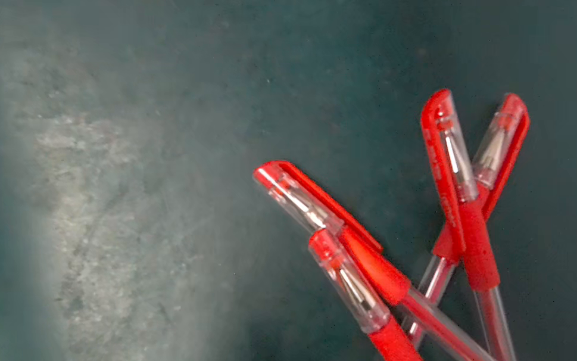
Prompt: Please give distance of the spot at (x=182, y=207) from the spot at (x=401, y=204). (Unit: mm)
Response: 83

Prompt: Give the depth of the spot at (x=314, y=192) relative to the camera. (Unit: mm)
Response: 152

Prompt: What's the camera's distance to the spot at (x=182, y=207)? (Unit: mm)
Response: 151

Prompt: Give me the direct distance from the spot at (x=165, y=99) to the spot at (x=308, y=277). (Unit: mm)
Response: 82

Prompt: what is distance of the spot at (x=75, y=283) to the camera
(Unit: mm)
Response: 146

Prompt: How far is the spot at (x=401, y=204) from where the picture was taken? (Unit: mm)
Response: 153

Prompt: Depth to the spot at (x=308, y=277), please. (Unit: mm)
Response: 149

